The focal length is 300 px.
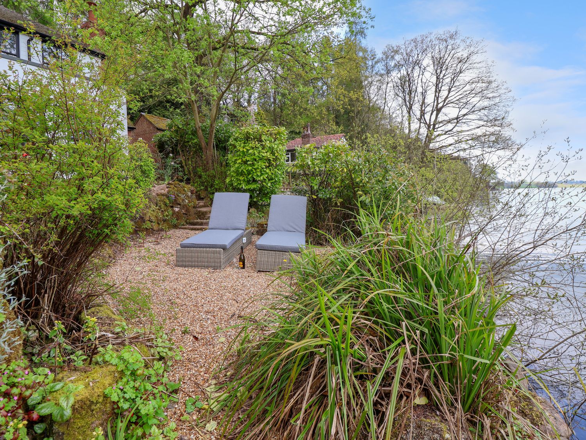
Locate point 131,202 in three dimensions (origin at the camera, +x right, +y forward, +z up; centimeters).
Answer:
(-115, 213, 13)

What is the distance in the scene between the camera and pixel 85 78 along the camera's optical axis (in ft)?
7.23

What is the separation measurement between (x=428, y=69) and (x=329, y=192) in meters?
13.0

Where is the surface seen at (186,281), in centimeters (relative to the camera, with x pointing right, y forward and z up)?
(-145, 407, -84)

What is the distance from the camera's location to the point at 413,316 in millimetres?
1597

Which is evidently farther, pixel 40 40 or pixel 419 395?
pixel 40 40

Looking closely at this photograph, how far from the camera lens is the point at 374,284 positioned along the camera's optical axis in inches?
68.8

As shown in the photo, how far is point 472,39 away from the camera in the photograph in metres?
13.5

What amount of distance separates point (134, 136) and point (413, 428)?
72.9ft

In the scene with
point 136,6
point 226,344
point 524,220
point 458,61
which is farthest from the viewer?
point 458,61

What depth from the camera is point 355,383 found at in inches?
52.8

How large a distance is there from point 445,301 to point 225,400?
142 centimetres

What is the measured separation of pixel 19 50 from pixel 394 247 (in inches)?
683

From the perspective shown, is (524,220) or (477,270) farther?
(524,220)

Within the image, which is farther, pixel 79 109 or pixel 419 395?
pixel 79 109

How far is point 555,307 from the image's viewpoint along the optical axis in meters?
4.10

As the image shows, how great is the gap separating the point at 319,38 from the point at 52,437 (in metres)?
11.0

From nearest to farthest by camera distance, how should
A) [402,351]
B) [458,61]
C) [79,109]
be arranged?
[402,351]
[79,109]
[458,61]

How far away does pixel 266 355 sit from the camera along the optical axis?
1730mm

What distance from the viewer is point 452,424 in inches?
50.3

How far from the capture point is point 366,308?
1.68 meters

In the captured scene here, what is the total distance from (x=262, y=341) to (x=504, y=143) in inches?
376

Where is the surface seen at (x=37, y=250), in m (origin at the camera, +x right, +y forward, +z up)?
(-1.60, 1.87, -0.19)
